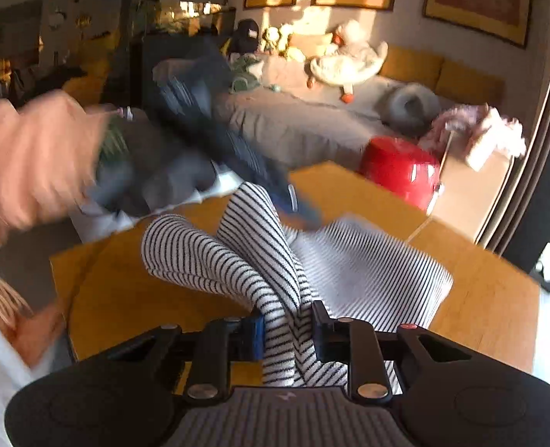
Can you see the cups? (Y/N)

N

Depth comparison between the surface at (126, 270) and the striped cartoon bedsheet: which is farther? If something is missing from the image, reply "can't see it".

can't see it

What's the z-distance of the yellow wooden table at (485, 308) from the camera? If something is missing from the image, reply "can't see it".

322mm

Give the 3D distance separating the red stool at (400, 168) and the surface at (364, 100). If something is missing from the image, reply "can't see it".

1062mm

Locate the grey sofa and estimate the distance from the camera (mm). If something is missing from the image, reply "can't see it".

(304, 122), 1327mm

